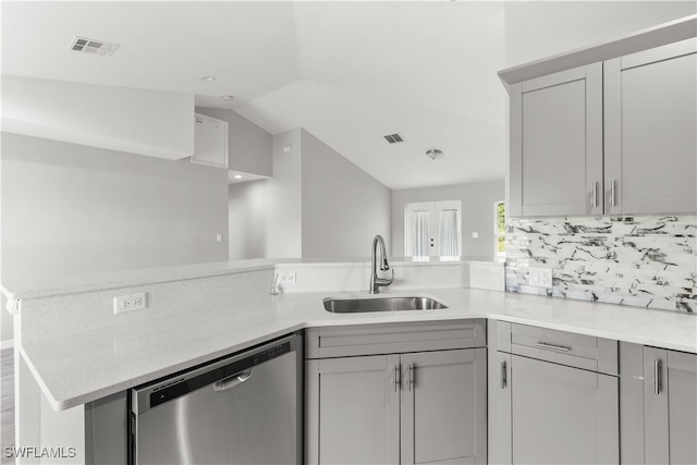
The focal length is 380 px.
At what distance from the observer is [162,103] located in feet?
15.5

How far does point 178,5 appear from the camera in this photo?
2969 mm

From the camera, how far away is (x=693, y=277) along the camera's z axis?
182 centimetres

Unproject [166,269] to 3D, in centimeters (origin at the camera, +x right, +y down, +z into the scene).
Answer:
(-102, 21, 212)

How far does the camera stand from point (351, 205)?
8.04 m

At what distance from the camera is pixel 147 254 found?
5.21 m

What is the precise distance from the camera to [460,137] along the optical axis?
6.17m

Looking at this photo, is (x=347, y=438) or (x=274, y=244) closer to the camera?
(x=347, y=438)

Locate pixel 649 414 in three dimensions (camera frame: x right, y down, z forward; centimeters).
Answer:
(111, 67, 141)

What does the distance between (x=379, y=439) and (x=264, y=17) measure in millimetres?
3411

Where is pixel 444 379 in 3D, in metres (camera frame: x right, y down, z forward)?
(0.45, 0.68, 1.77)

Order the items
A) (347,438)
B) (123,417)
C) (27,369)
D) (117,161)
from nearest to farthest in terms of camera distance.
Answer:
(123,417) → (27,369) → (347,438) → (117,161)

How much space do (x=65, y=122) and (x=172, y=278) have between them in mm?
3253

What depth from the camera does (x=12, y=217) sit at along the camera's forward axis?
4.03 metres

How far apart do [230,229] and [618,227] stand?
24.5 ft

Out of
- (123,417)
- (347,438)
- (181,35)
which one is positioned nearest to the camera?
(123,417)

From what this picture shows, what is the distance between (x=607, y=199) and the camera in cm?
177

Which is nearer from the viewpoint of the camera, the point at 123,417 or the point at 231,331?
the point at 123,417

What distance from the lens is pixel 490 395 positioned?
1796 millimetres

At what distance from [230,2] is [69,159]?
291cm

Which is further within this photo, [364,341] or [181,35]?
[181,35]

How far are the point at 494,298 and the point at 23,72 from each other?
4.51m

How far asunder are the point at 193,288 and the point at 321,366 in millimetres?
769
